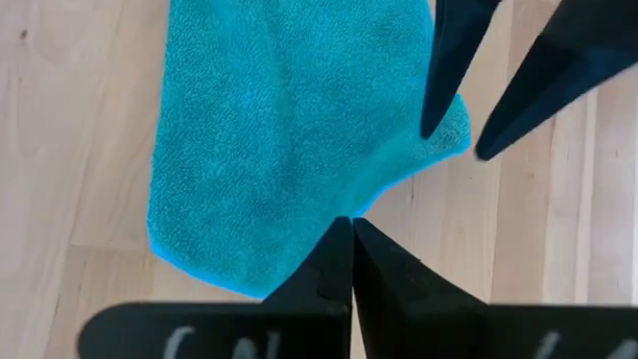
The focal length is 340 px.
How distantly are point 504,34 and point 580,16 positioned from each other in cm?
16.9

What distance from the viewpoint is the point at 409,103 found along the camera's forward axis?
0.243 meters

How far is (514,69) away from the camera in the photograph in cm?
27.3

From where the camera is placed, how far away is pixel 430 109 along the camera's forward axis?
0.149 metres

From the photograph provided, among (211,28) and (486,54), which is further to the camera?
(486,54)

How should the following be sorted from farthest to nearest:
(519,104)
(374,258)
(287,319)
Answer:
1. (519,104)
2. (374,258)
3. (287,319)

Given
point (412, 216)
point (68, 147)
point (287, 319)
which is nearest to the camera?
point (287, 319)

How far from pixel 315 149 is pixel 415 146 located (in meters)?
0.072

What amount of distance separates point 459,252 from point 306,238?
0.117 meters

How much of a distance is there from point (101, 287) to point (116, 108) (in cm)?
10.7

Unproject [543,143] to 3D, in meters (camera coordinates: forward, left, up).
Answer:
(0.274, -0.183, 0.029)

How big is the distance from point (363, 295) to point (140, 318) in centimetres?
6.6

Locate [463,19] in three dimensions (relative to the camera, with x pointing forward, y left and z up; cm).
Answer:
(12.2, -5.2, 5.8)

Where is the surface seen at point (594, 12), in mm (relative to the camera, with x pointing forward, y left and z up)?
(119, -98, 59)

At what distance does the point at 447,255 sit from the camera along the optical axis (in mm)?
247

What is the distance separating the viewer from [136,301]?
206 millimetres

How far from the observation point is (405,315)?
6.1 cm

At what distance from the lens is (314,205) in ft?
0.734

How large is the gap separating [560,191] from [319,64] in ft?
0.722

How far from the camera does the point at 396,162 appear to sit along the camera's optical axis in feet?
0.780

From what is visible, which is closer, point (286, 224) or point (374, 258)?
point (374, 258)

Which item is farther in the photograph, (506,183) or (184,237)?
(506,183)

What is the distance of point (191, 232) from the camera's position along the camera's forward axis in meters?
0.205
